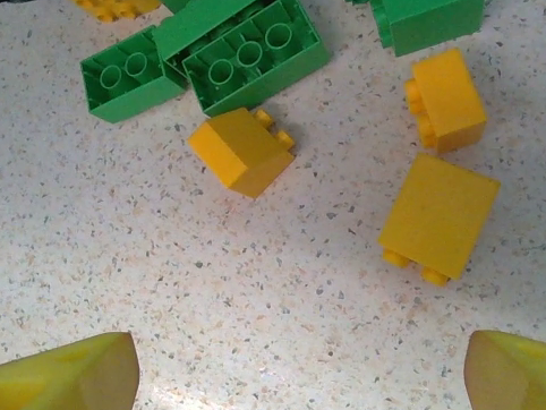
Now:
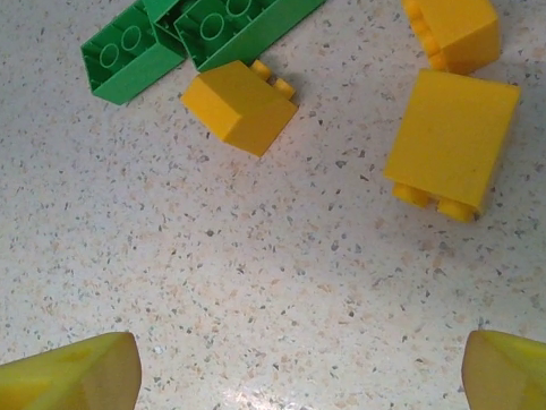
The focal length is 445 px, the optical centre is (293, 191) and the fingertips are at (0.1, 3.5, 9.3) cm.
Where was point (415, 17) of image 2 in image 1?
[414, 100]
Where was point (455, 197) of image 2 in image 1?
[437, 269]
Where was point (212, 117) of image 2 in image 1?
[218, 163]
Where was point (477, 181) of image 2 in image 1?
[458, 258]
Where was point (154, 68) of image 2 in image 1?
[154, 96]
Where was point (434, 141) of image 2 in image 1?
[424, 218]
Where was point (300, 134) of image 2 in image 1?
[295, 182]
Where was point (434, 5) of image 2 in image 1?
[434, 97]
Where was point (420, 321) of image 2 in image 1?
[392, 364]
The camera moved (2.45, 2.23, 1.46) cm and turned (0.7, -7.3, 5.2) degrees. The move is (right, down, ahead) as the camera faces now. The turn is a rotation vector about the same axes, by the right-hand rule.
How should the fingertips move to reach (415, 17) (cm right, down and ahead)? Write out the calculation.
Match in image 1: (414, 100)
Lens distortion: small
Corrected for the turn = (414, 100) rotated by (-0.7, 7.3, -5.2) degrees = (468, 88)
Parallax in y = 88 − 17 = 71 px
Pixels from centre = 88 − 191 = -103 px
Depth = (focal length × move down − pixels from centre × move ahead) ÷ parallax = (445 × 2.23 − (-103) × 1.46) ÷ 71 = (992.35 − (-150.38)) ÷ 71 = 1142.73 ÷ 71 = 16.1 cm
Right of the camera = (x − centre x) × depth ÷ focal length = (415 − 293) × 16.1 ÷ 445 = 4.4 cm
Down from the camera = (y − centre y) × depth ÷ focal length = (17 − 191) × 16.1 ÷ 445 = -6.3 cm
Offset = (right, down, depth) − fingertips = (4.4, -6.3, 16.1) − (0.1, 3.5, 9.3) = (4.3, -9.8, 6.8) cm
Is that point where the fingertips would close? no
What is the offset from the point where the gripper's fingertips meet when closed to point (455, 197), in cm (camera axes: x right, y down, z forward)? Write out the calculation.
Match in image 1: (437, 269)
Lens distortion: small
Corrected for the turn = (437, 269) rotated by (-0.7, 7.3, -5.2) degrees = (510, 262)
Parallax in y = 262 − 197 = 65 px
Pixels from centre = 262 − 191 = 71 px
Depth = (focal length × move down − pixels from centre × move ahead) ÷ parallax = (445 × 2.23 − 71 × 1.46) ÷ 65 = (992.35 − 103.66) ÷ 65 = 888.69 ÷ 65 = 13.7 cm
Right of the camera = (x − centre x) × depth ÷ focal length = (455 − 293) × 13.7 ÷ 445 = 5.0 cm
Down from the camera = (y − centre y) × depth ÷ focal length = (197 − 191) × 13.7 ÷ 445 = 0.2 cm
Offset = (right, down, depth) − fingertips = (5.0, 0.2, 13.7) − (0.1, 3.5, 9.3) = (4.9, -3.3, 4.4) cm
Is that point where the fingertips would close? no
